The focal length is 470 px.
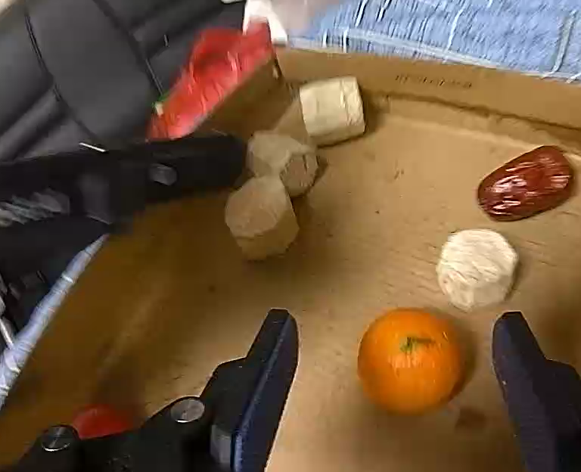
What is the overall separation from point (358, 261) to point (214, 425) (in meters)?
0.13

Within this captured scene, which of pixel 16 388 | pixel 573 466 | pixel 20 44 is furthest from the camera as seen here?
pixel 20 44

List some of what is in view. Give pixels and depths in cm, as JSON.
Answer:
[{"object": "red date", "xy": [524, 182], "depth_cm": 16.7}, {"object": "cardboard box", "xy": [551, 100], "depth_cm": 17.5}]

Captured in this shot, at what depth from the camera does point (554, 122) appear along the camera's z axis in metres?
0.18

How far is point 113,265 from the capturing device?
0.728 feet

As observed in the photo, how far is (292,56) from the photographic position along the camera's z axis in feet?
0.84

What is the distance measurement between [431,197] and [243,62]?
1.780 feet

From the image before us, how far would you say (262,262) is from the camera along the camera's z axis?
217mm

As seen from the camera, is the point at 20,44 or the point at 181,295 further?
the point at 20,44

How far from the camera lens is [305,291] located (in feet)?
0.66

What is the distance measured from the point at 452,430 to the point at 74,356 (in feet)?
0.58

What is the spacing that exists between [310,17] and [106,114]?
0.51 m

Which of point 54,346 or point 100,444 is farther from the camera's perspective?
point 54,346

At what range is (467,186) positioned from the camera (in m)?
0.20

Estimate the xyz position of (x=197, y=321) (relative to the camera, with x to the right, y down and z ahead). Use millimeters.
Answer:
(-44, 40, 212)

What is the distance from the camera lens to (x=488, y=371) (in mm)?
152

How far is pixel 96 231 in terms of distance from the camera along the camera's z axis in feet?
0.29

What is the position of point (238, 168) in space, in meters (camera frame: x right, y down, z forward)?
(-0.017, -0.022, 0.150)
